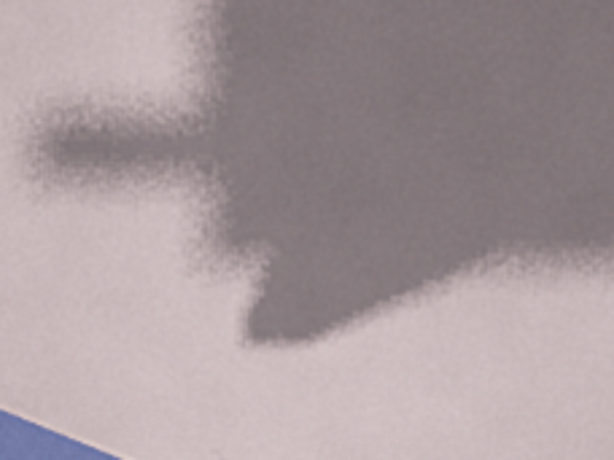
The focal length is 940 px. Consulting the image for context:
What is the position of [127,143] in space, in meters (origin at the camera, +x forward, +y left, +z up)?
(0.148, 0.028, 0.013)

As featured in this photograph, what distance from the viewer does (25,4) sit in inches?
5.62

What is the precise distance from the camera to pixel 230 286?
154 millimetres

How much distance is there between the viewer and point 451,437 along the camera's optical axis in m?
0.162

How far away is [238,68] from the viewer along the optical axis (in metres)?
0.147

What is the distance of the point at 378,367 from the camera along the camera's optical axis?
158 mm

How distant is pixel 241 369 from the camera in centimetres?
15.7

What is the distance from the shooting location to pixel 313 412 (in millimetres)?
160

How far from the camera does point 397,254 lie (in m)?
0.154

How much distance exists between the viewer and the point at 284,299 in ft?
0.508
